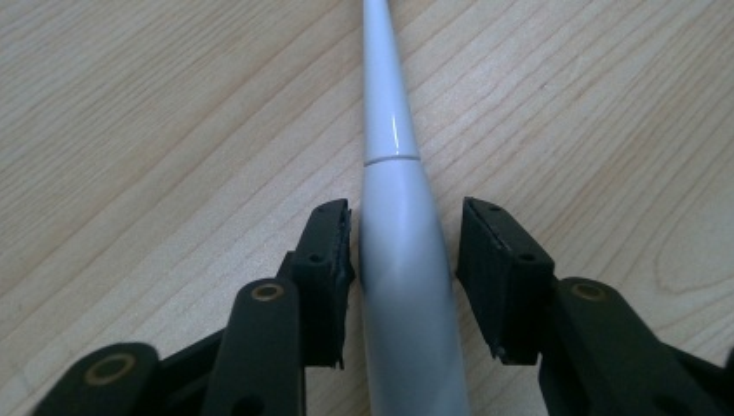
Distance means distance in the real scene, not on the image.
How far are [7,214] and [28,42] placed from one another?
0.060 m

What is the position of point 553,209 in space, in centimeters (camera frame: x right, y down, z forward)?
(5.7, 0.1, 11.4)

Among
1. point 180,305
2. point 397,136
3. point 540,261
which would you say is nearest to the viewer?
point 540,261

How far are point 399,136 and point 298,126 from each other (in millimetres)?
40

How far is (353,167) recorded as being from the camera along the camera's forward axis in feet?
0.388

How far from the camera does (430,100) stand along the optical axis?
0.394 ft

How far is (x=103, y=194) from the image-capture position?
12.2 centimetres

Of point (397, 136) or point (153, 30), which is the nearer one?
point (397, 136)

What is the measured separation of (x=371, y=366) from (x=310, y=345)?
0.016 m

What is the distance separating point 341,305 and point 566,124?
0.090 m

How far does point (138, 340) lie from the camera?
0.379 feet

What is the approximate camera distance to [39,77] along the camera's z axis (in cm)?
12.9

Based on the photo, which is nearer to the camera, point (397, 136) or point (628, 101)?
point (397, 136)

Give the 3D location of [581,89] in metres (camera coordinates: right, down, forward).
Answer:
(0.067, -0.037, 0.118)

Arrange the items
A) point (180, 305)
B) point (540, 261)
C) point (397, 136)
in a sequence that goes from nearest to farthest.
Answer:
1. point (540, 261)
2. point (397, 136)
3. point (180, 305)

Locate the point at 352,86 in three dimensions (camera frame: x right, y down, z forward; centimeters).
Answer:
(-0.5, -3.9, 12.2)

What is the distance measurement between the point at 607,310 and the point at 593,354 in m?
0.013

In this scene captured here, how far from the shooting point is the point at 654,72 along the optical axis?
0.384 feet

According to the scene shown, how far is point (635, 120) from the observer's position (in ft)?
0.379

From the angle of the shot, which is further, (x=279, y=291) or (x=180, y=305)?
(x=180, y=305)

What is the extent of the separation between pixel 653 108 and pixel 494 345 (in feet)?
0.308

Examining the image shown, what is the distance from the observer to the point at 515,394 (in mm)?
107

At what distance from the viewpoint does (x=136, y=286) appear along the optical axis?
4.64 inches
